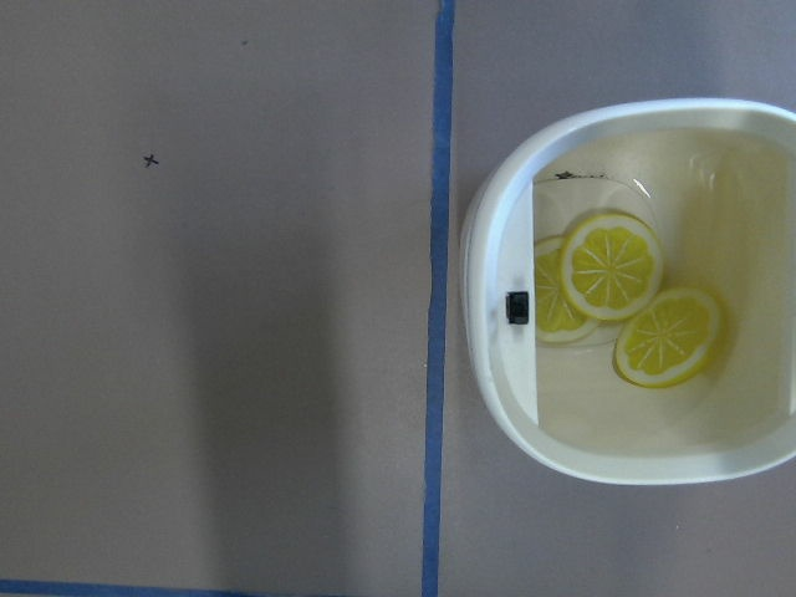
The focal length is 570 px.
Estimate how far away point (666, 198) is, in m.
0.312
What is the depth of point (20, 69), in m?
0.326
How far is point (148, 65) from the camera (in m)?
0.322
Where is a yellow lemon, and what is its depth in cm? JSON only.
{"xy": [664, 345], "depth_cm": 30.2}
